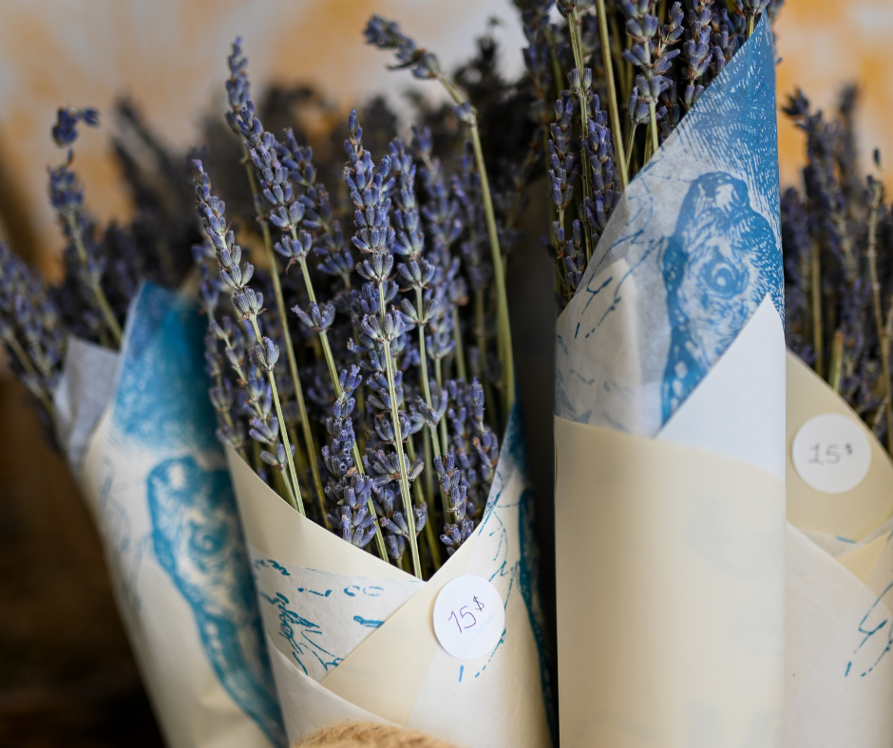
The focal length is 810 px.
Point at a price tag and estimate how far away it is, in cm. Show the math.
Position in the image: (831, 454)
Opposite edges: (807, 420), (855, 486)
Size in the image = sqrt((855 - 807)^2 + (486 - 420)^2) = 82 px
Real size: about 2.5 cm
Distance from the camera = focal length * real size / size in the image = 810 * 2.5 / 82 = 24.7 cm
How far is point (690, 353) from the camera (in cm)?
20.5
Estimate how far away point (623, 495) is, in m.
0.21
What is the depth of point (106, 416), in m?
0.28
